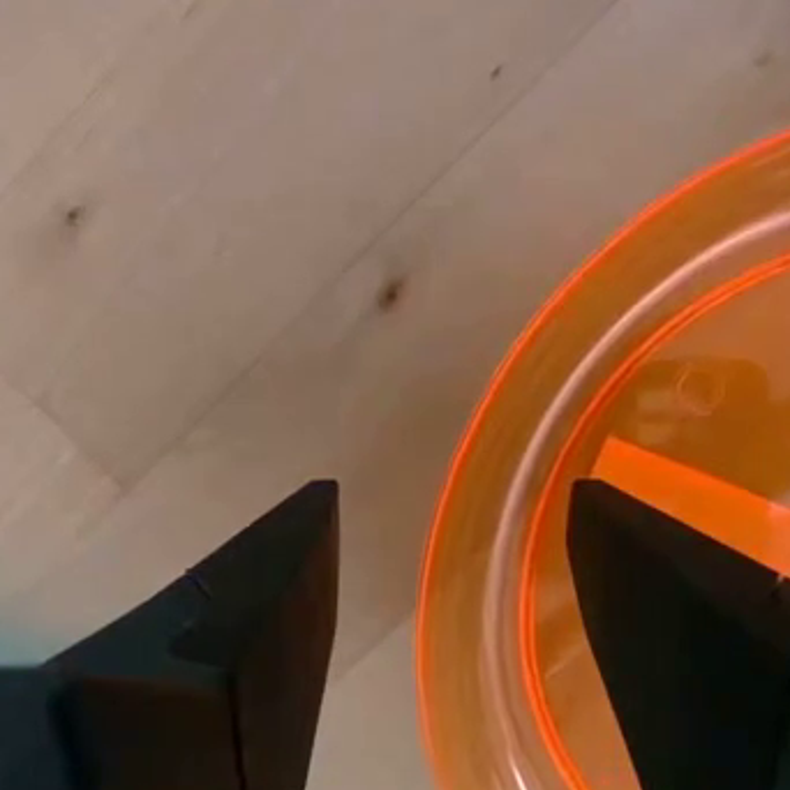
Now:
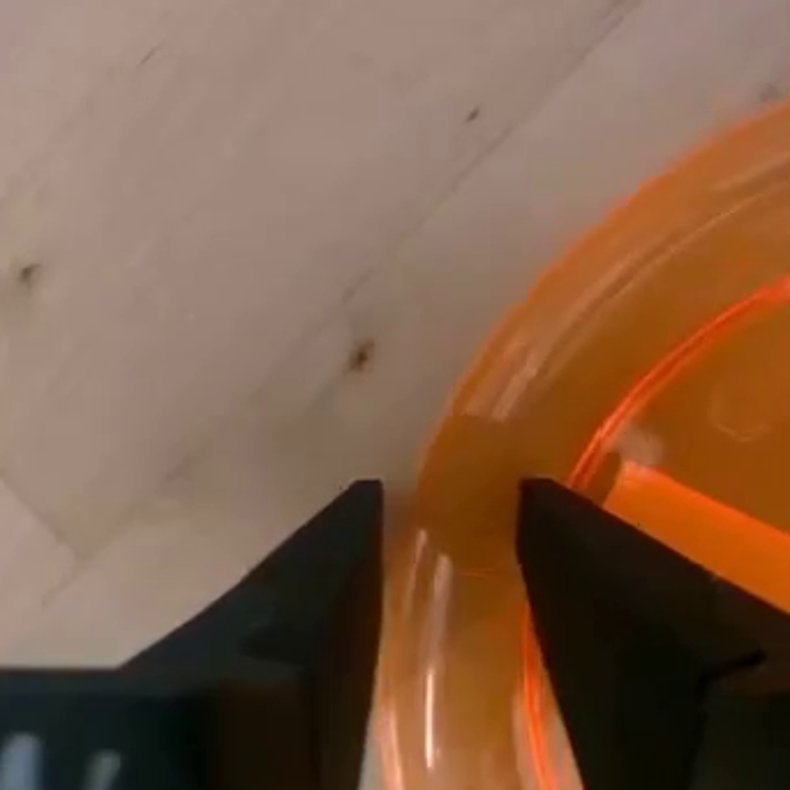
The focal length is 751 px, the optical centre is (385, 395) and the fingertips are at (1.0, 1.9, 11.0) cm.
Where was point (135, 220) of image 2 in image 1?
[175, 168]
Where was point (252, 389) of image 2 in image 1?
[286, 327]
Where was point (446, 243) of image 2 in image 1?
[469, 193]
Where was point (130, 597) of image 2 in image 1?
[166, 527]
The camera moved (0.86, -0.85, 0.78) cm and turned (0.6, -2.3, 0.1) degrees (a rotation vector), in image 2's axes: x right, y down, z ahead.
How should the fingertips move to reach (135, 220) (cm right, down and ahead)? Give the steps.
In image 1: (175, 168)
Lens distortion: small
Corrected for the turn = (175, 168) rotated by (-0.6, 2.3, -0.1) degrees = (207, 179)
Shift in x = 207 - 135 = 72 px
Pixels from centre = 207 - 385 = -178 px
Depth = (focal length × move right - pixels from centre × move ahead) / shift = (751 × 0.86 - (-178) × 0.78) / 72 = (645.86 - (-138.84)) / 72 = 784.7 / 72 = 10.9 cm
Right of the camera = (x - centre x) × depth / focal length = (135 - 385) × 10.9 / 751 = -3.6 cm
Down from the camera = (y - centre y) × depth / focal length = (220 - 395) × 10.9 / 751 = -2.5 cm
Offset = (right, down, depth) - fingertips = (-3.6, -2.5, 10.9) - (1.0, 1.9, 11.0) = (-4.6, -4.4, -0.1) cm
Between the fingers? no
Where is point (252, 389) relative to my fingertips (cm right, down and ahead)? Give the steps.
In image 1: (286, 327)
Lens distortion: small
Corrected for the turn = (286, 327) rotated by (-0.6, 2.3, -0.1) degrees = (316, 335)
Shift in x = 316 - 252 = 64 px
Pixels from centre = 316 - 385 = -69 px
Depth = (focal length × move right - pixels from centre × move ahead) / shift = (751 × 0.86 - (-69) × 0.78) / 64 = (645.86 - (-53.82)) / 64 = 699.68 / 64 = 10.9 cm
Right of the camera = (x - centre x) × depth / focal length = (252 - 385) × 10.9 / 751 = -1.9 cm
Down from the camera = (y - centre y) × depth / focal length = (389 - 395) × 10.9 / 751 = -0.1 cm
Offset = (right, down, depth) - fingertips = (-1.9, -0.1, 10.9) - (1.0, 1.9, 11.0) = (-2.9, -2.0, -0.1) cm
Between the fingers? no
